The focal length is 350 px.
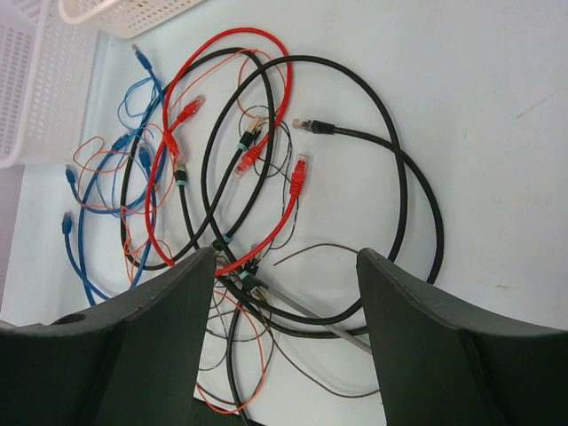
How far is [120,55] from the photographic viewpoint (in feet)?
1.885

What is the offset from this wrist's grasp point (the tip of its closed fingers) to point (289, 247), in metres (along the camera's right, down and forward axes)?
(0.003, 0.016, 0.211)

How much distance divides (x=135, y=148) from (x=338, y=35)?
33.0 cm

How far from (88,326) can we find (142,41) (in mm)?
595

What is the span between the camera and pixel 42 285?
0.603 metres

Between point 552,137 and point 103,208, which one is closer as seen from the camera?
point 552,137

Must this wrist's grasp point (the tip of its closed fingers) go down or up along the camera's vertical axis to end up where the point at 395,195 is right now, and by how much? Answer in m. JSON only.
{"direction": "up", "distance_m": 0.034}

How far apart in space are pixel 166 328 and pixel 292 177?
0.904 feet

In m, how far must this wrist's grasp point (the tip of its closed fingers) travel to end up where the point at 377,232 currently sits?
0.186

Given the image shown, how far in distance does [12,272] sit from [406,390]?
2.643ft

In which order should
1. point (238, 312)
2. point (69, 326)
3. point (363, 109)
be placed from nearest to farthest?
point (69, 326), point (363, 109), point (238, 312)

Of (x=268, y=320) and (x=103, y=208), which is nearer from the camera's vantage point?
(x=268, y=320)

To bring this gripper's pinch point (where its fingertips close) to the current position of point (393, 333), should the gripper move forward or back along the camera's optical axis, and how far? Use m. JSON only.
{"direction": "back", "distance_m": 0.050}

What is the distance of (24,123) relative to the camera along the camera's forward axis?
495 millimetres

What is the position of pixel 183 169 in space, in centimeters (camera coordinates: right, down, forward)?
(-13.6, -6.0, 45.1)

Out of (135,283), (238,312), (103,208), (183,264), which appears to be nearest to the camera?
(183,264)

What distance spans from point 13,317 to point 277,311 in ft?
1.956

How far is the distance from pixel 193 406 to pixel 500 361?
16.60 inches

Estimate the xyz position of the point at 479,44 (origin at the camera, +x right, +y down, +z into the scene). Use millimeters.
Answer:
(164, -145, 292)

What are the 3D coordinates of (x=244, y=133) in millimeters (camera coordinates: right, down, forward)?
(-49, -92, 392)

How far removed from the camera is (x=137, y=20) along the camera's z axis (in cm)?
50.2

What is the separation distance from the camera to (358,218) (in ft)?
1.072

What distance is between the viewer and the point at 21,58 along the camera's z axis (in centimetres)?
68.7

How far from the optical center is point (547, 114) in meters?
0.262

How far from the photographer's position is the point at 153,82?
1.697 ft

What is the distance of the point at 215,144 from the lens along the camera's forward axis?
43.4 cm

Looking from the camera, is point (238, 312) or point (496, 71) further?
point (238, 312)
